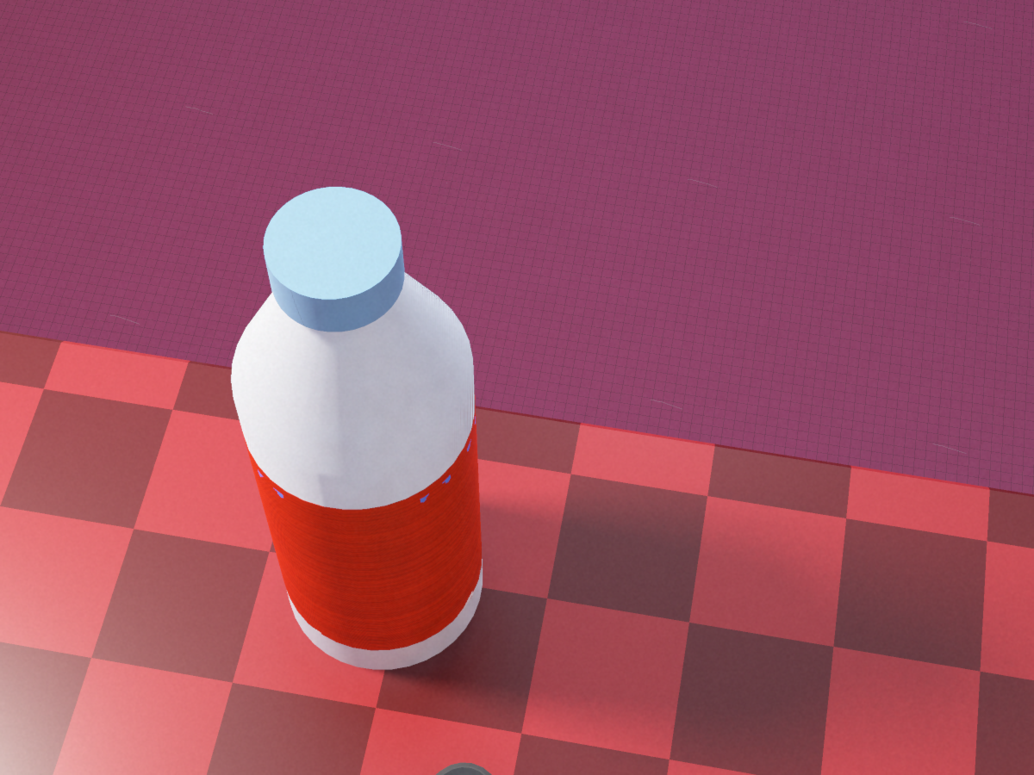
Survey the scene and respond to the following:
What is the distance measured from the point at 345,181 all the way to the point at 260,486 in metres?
1.304

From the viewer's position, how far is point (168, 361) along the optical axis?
1.883 ft

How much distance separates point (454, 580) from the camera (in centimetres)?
49.0

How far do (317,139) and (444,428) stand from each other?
4.508 feet

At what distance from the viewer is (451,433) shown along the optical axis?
0.423 metres

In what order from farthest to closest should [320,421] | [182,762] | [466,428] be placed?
[182,762], [466,428], [320,421]

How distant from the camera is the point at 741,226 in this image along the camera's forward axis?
1702mm

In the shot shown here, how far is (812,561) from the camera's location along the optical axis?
1.762 feet

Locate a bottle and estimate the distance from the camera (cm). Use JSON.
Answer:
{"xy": [362, 435], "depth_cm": 40.8}

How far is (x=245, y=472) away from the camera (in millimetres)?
553

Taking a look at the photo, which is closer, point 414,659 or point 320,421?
point 320,421

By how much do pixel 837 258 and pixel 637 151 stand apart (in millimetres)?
228

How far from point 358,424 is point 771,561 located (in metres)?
0.179

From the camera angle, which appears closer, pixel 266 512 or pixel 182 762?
pixel 266 512

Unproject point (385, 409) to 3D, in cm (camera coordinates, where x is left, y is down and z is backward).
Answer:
(3.0, 0.5, -40.6)

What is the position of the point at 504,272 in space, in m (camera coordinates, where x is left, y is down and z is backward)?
(0.012, -0.109, -1.675)

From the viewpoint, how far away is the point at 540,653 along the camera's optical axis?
1.712 feet

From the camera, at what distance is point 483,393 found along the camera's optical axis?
63.26 inches
